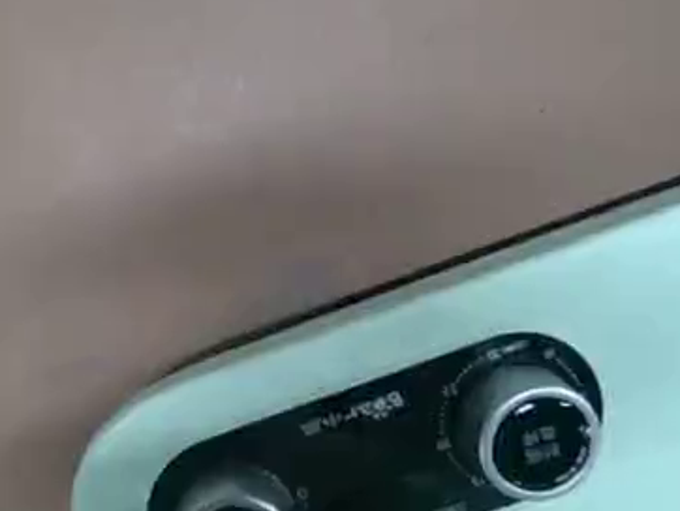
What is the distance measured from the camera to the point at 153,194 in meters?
0.244

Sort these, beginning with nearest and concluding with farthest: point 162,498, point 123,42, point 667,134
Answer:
point 162,498
point 123,42
point 667,134

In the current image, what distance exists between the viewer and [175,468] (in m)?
0.198

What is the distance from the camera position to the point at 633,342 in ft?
0.691

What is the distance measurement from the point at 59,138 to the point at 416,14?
0.404ft

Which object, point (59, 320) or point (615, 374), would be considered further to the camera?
point (59, 320)

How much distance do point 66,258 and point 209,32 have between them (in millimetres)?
88

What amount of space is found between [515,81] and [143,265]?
0.139m

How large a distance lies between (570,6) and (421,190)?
0.075 metres

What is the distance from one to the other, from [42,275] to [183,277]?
0.048 m

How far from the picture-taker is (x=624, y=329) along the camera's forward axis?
21.0cm

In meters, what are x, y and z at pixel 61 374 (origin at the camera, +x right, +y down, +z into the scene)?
(-0.099, 0.042, 0.246)

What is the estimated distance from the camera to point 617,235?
0.680 ft

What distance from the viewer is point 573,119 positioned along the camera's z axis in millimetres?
258

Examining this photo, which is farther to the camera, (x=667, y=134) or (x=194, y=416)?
(x=667, y=134)

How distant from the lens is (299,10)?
0.243 meters

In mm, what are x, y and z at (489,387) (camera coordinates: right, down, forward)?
(40, 36, 197)

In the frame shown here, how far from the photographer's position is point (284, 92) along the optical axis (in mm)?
245

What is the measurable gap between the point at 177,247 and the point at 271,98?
5.8 centimetres

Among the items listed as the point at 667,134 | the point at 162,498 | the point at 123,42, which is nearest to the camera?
the point at 162,498

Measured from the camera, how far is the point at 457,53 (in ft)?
0.822

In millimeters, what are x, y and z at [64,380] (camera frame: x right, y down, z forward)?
(-97, 44, 246)
